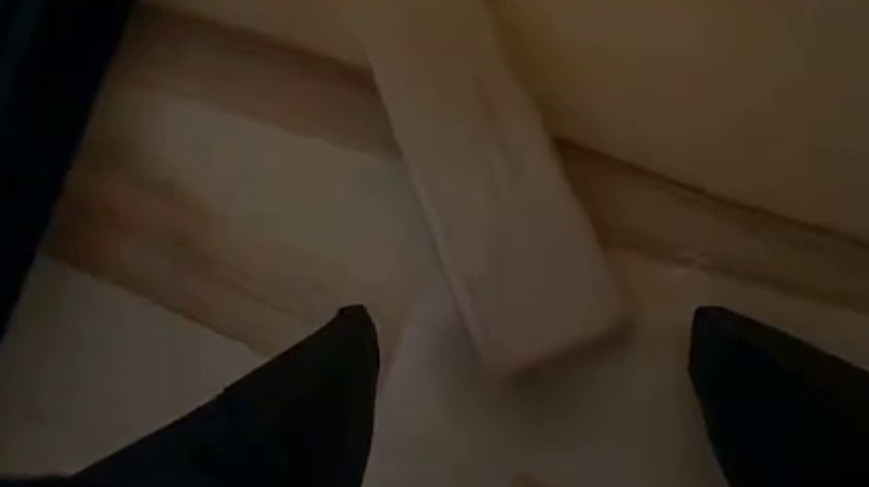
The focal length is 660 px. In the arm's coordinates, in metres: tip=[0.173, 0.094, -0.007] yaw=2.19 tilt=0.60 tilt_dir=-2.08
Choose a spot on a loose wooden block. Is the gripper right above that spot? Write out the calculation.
Loose wooden block: pixel (496, 192)
Going straight down, the gripper lands at: (543, 333)
Error right in the picture ≈ -0.007 m
Error up in the picture ≈ 0.023 m
Picture right, in the arm's axes = (cos(yaw), sin(yaw)) = (cos(2.19), sin(2.19)) = (-0.580, 0.814)
Picture up, in the arm's axes = (-sin(yaw), cos(yaw)) = (-0.814, -0.580)
Move = error right · picture right + error up · picture up = -0.007 · (-0.580, 0.814) + 0.023 · (-0.814, -0.580) = (-0.015, -0.019) m
New position = tip + move = (0.173, 0.094) + (-0.015, -0.019) = (0.158, 0.075) m
Length of the move = √((-0.015)² + (-0.019)²) = 0.024 m
Lined up (within 0.02 m)? 0.024 ≥ 0.02, so no
